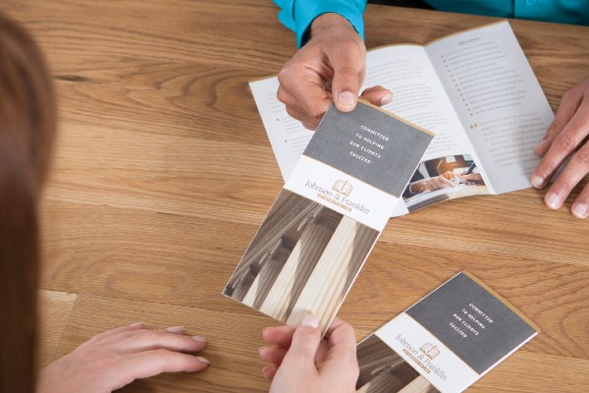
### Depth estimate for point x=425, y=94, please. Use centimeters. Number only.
105.4

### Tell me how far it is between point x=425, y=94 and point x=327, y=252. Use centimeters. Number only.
25.8

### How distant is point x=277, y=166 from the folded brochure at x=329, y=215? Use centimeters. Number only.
14.6

